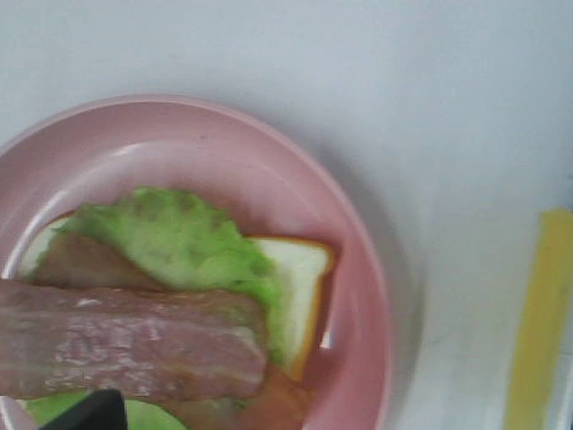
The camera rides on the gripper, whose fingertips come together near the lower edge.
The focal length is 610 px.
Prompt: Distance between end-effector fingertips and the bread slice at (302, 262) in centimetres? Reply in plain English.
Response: 13.0 cm.

